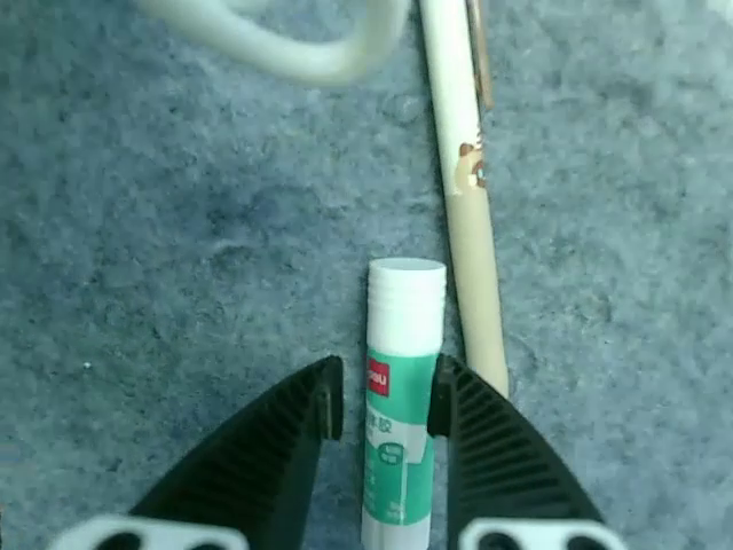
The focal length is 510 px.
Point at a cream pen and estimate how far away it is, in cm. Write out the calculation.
Location: (470, 229)
Endpoints: (446, 201), (487, 196)
Apparent size = √((487 - 446)² + (201 - 196)²) = 41 px
Real size ≈ 1.0 cm
Depth = focal length × real size / apparent size = 510 × 1.0 / 41 = 12.4 cm
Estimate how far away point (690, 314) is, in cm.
14.2
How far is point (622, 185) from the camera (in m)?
0.137
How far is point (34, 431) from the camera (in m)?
0.156
